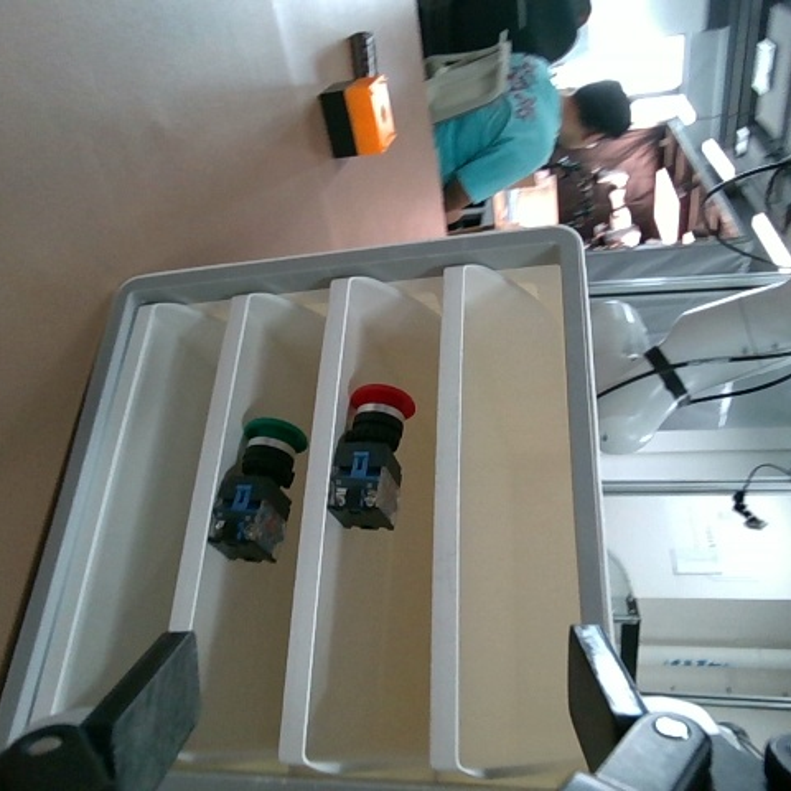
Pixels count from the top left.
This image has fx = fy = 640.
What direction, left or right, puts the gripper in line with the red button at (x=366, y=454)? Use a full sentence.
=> The side of the gripper that the red button at (x=366, y=454) is on is the left.
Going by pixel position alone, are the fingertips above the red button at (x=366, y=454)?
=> No.
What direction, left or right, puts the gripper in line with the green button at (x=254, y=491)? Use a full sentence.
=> The side of the gripper that the green button at (x=254, y=491) is on is the left.
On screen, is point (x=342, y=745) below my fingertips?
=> Yes.
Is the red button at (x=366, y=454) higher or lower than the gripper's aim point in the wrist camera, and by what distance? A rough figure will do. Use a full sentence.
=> In the gripper's own frame, the red button at (x=366, y=454)'s up/down displacement from the approach line is 20 mm up.
